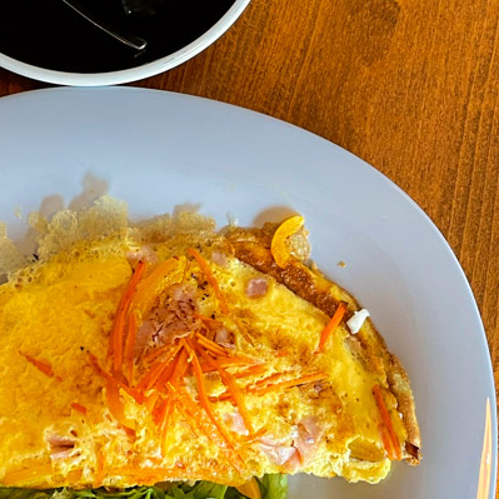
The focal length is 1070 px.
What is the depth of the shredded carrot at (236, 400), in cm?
40.1
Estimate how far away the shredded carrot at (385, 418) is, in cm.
40.3
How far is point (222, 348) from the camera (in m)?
0.41
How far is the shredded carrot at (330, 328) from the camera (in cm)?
41.4
